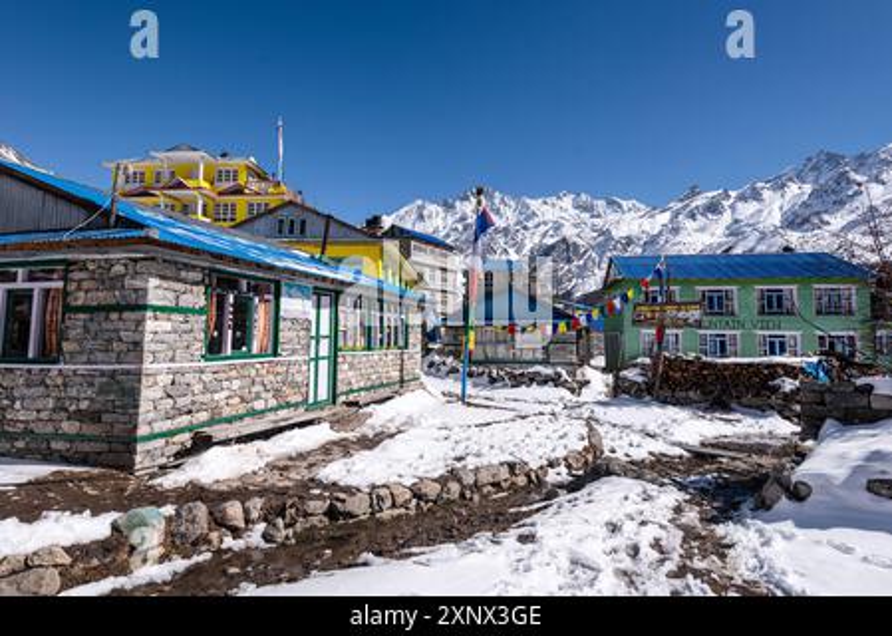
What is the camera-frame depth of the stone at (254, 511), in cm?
534.6
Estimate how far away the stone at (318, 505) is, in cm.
563.3
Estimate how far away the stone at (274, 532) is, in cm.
512.1
